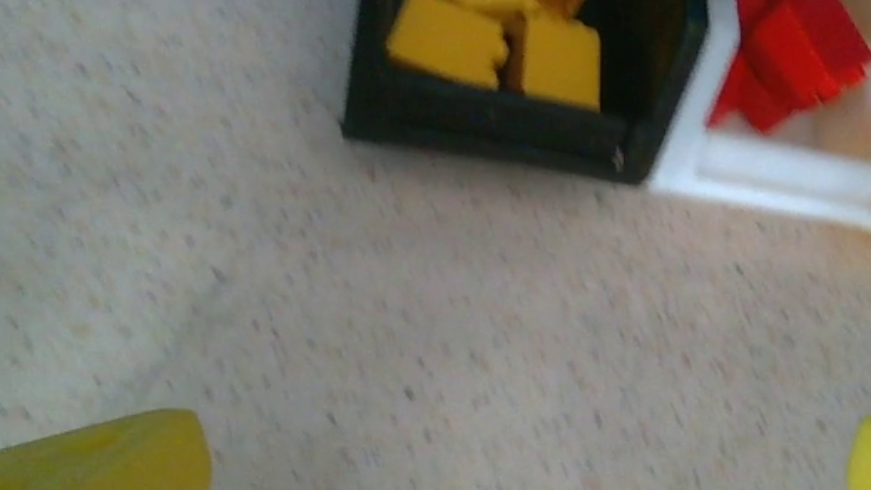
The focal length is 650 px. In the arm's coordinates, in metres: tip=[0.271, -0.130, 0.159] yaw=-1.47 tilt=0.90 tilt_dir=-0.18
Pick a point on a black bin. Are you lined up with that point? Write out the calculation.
Black bin: pixel (483, 126)
Going straight down, the gripper lands at: (385, 459)
Error right in the image ≈ 0.022 m
Error up in the image ≈ 0.114 m
Image right, in the arm's axes = (cos(yaw), sin(yaw)) = (cos(-1.47), sin(-1.47)) = (0.101, -0.995)
Image up, in the arm's axes = (-sin(yaw), cos(yaw)) = (0.995, 0.101)
Move = error right · image right + error up · image up = 0.022 · (0.101, -0.995) + 0.114 · (0.995, 0.101) = (0.116, -0.010) m
Goal = tip + move = (0.271, -0.130) + (0.116, -0.010) = (0.387, -0.140) m
Distance to move = √(0.116² + (-0.010)²) = 0.116 m
Lined up (within 0.02 m)? 0.116 ≥ 0.02, so no
